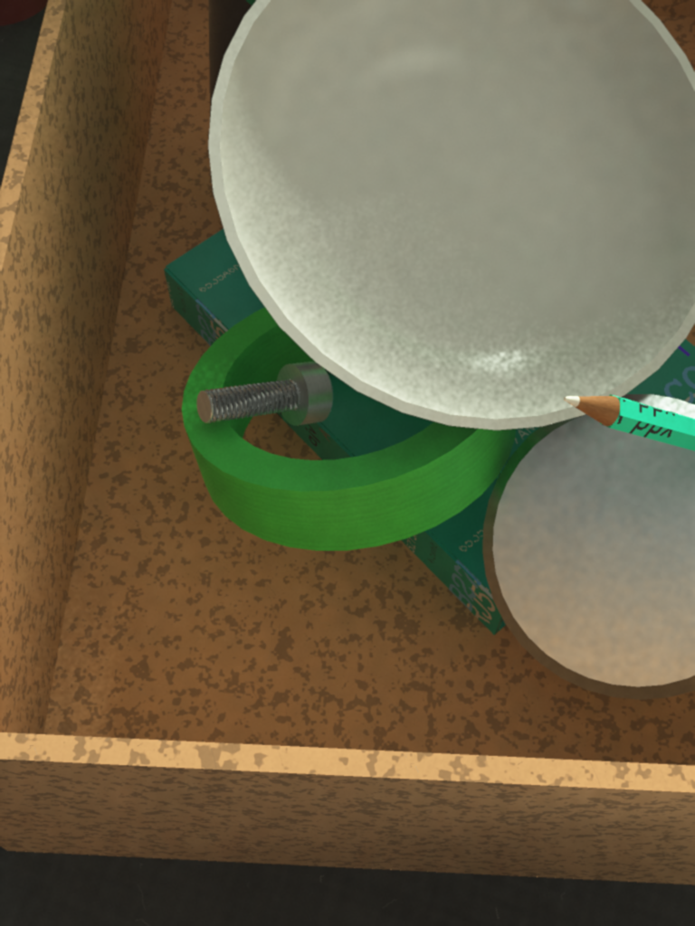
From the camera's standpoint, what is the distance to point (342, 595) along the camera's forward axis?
1.236 ft

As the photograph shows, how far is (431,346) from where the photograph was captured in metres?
0.33

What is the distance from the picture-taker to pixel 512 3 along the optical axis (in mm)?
340

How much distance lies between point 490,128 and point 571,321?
6.6 centimetres

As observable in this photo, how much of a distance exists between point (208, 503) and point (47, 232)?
4.29 inches

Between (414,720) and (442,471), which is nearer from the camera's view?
(442,471)

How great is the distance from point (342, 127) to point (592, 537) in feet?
0.46

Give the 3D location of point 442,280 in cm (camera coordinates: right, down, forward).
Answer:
(2.8, -5.4, 33.5)

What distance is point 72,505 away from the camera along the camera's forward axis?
37.7 cm

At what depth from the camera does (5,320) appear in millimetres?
299

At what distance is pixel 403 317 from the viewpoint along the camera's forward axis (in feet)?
1.08

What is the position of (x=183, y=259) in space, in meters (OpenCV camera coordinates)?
(-0.060, -0.075, 0.413)

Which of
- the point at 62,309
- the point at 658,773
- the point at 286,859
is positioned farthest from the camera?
the point at 62,309

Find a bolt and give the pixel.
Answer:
(285, 395)

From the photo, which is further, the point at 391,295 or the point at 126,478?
the point at 126,478

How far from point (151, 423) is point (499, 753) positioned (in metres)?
0.17

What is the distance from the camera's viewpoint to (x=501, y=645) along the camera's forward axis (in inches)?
14.52

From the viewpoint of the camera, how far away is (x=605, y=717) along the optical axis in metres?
0.36
